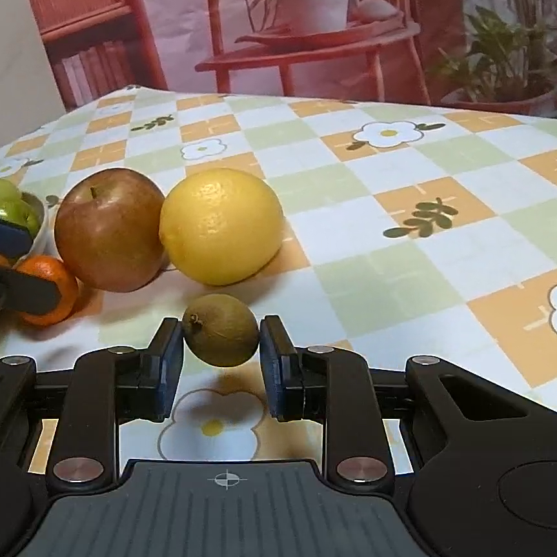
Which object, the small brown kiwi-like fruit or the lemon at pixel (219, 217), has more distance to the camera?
lemon
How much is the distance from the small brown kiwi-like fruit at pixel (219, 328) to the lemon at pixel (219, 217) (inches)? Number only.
3.0
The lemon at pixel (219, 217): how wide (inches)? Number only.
2.3
